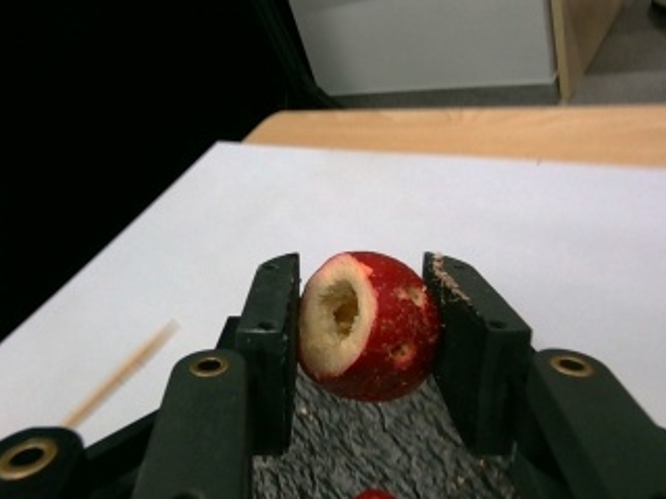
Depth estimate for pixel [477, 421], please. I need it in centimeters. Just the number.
7.8
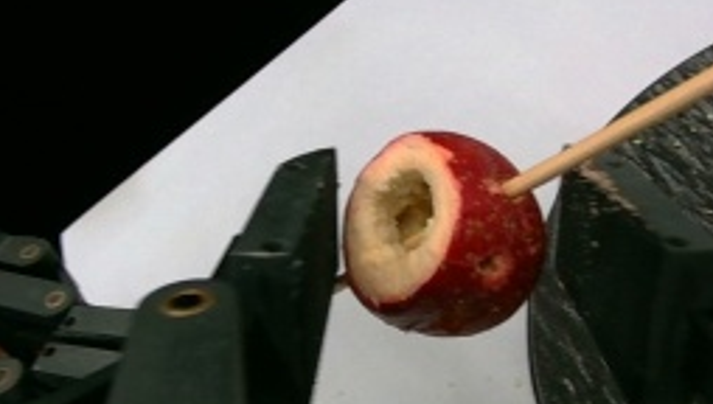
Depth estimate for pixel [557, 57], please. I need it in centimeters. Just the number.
28.3
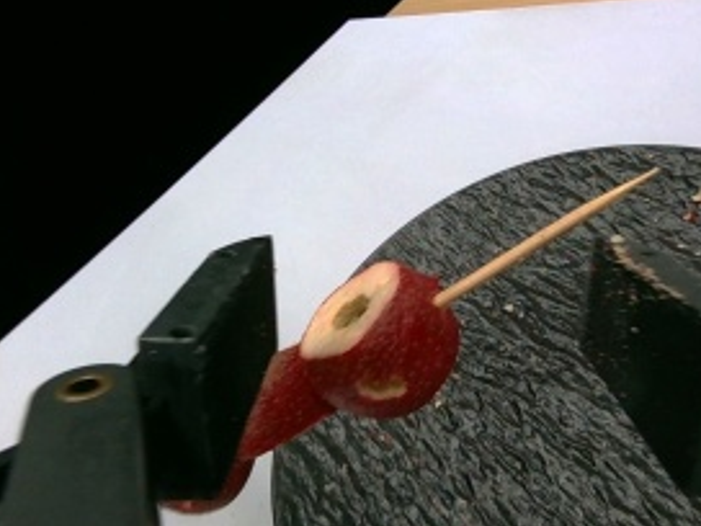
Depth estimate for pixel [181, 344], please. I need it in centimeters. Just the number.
7.2
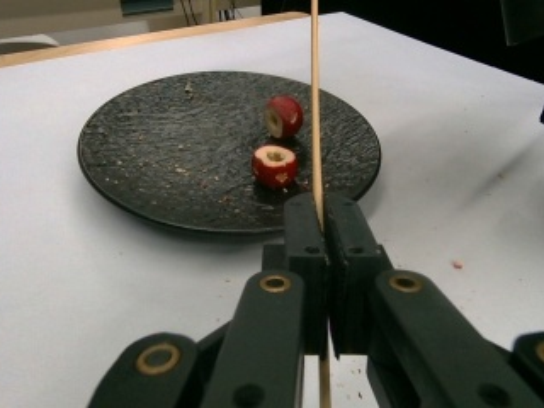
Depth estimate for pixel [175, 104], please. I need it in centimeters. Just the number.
30.4
